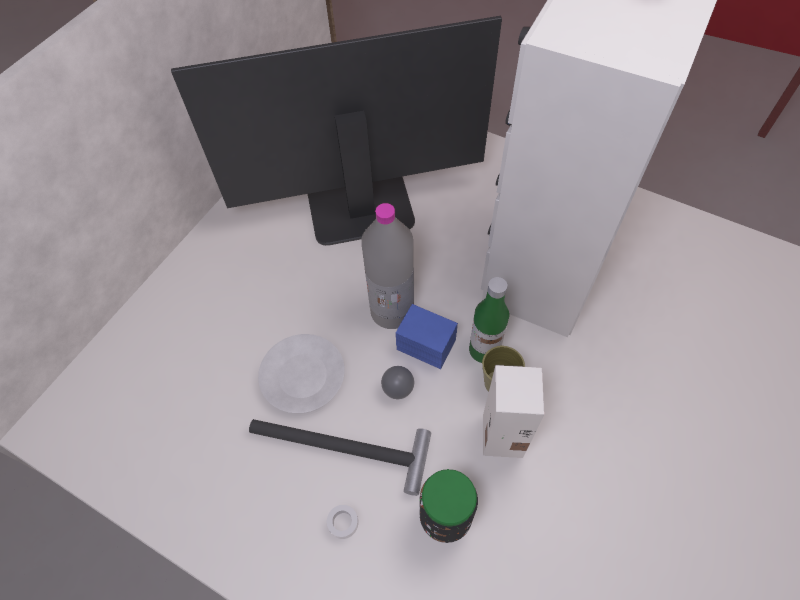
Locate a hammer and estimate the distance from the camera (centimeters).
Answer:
(357, 448), 106.6 centimeters

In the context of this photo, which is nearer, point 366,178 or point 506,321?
point 506,321

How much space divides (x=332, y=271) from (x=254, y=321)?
0.624 ft

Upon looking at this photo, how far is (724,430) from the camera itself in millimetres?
1092

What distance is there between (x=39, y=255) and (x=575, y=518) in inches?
39.02

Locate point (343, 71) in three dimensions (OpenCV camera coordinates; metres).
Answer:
(-0.097, -0.391, 1.054)

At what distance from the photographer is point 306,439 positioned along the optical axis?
107.8cm

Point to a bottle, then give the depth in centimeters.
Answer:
[489,320], 104.2 centimeters

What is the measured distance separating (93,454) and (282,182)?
2.024 feet

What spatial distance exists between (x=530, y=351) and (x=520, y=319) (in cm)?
7.2

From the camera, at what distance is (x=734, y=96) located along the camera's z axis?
2774 millimetres

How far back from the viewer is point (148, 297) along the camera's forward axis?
1.266 m

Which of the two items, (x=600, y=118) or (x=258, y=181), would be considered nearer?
(x=600, y=118)

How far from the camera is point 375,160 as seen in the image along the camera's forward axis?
1250mm

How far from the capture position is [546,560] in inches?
38.93

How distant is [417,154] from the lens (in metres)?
1.262

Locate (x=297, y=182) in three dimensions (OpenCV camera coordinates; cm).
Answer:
(-20.9, -23.9, 125.5)

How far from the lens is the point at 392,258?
3.321 feet

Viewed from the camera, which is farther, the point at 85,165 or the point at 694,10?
the point at 85,165
